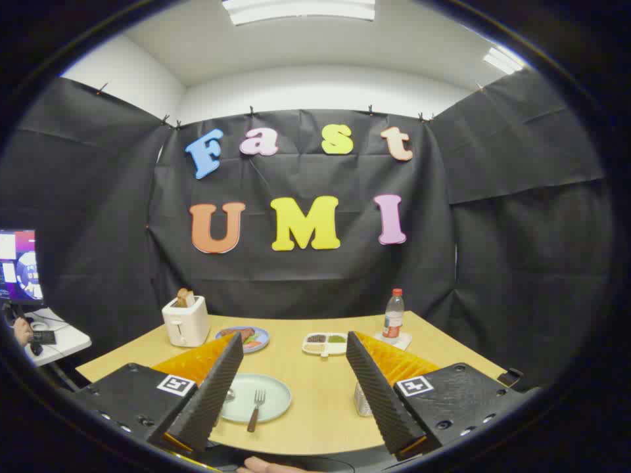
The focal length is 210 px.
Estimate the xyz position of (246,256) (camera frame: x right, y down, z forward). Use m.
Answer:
(-0.350, 0.116, 1.031)

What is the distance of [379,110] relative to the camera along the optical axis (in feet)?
3.738

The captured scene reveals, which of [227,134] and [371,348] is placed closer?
[371,348]

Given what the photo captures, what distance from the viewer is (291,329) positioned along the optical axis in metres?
0.809

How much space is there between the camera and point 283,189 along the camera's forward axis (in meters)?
1.060

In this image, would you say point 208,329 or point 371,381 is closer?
point 371,381

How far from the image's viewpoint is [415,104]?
1148 millimetres

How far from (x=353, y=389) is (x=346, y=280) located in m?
0.701

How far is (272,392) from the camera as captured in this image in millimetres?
356

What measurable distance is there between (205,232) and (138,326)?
0.738m

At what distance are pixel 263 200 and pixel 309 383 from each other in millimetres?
946

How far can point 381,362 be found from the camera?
0.093 m

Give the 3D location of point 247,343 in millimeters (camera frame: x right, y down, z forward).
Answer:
(-232, 428, 622)

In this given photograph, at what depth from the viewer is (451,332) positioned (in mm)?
895

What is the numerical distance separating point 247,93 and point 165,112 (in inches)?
24.61

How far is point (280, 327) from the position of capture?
0.828 metres

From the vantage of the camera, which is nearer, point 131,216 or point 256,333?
point 256,333
